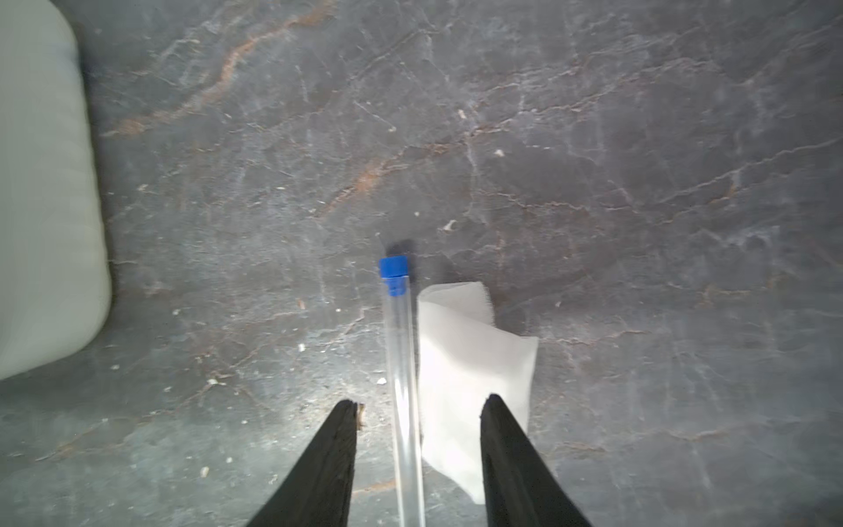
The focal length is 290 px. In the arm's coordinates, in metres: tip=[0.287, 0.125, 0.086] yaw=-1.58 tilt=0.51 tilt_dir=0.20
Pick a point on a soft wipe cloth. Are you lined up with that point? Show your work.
Soft wipe cloth: pixel (475, 361)
Spot straight below the gripper: (431, 354)
Error right in the image ≈ 0.025 m
Error up in the image ≈ -0.002 m
Image right, in the arm's axes = (cos(yaw), sin(yaw)) = (cos(-1.58), sin(-1.58)) = (-0.009, -1.000)
Image up, in the arm's axes = (-sin(yaw), cos(yaw)) = (1.000, -0.009)
Move = error right × image right + error up × image up = 0.025 × (-0.009, -1.000) + (-0.002) × (1.000, -0.009) = (-0.002, -0.025) m
Target = tip + move = (0.287, 0.125) + (-0.002, -0.025) = (0.285, 0.100) m
Distance to move = √((-0.002)² + (-0.025)²) = 0.025 m
Lined up (within 0.02 m)? 0.025 ≥ 0.02, so no
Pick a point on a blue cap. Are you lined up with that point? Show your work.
Blue cap: pixel (393, 264)
Spot straight below the gripper: (431, 354)
Error right in the image ≈ -0.022 m
Error up in the image ≈ 0.049 m
Image right, in the arm's axes = (cos(yaw), sin(yaw)) = (cos(-1.58), sin(-1.58)) = (-0.009, -1.000)
Image up, in the arm's axes = (-sin(yaw), cos(yaw)) = (1.000, -0.009)
Move = error right × image right + error up × image up = -0.022 × (-0.009, -1.000) + 0.049 × (1.000, -0.009) = (0.049, 0.022) m
Target = tip + move = (0.287, 0.125) + (0.049, 0.022) = (0.336, 0.147) m
Distance to move = √(0.049² + 0.022²) = 0.054 m
Lined up (within 0.02 m)? 0.054 ≥ 0.02, so no
